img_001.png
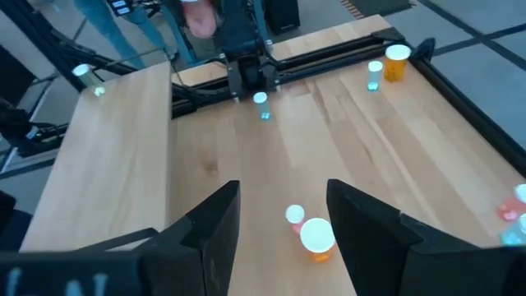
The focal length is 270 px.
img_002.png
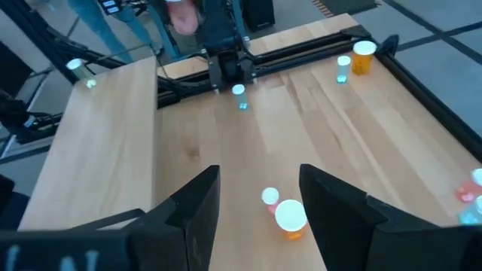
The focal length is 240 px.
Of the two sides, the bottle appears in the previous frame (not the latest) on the right.
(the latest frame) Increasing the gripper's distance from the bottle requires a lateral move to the left.
